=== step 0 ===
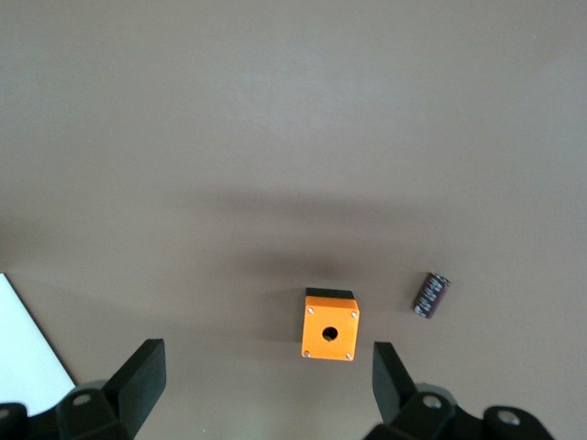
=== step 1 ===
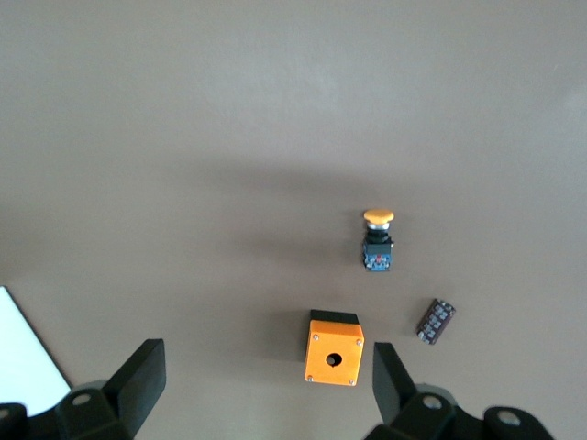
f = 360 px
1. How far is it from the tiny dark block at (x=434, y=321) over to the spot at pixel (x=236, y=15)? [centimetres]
48.1
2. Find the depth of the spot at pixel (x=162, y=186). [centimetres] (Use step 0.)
49.9
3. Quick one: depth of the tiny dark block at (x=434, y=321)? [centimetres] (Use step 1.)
50.2
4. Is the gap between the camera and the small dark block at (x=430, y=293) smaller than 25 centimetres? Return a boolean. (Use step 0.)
false
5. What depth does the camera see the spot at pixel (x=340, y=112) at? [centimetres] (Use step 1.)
45.2
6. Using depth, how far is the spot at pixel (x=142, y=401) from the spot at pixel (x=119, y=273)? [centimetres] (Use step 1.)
43.9
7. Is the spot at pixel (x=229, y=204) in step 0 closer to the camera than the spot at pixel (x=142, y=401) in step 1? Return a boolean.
false
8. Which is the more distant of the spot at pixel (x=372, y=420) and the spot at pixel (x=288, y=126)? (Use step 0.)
spot at pixel (x=372, y=420)
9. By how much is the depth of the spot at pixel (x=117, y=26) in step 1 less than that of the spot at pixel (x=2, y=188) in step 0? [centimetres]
7.5
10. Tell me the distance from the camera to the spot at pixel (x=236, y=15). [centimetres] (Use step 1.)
42.4
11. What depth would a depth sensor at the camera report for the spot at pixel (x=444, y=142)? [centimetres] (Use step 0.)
47.6
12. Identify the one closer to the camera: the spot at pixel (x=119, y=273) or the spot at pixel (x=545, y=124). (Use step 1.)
spot at pixel (x=545, y=124)
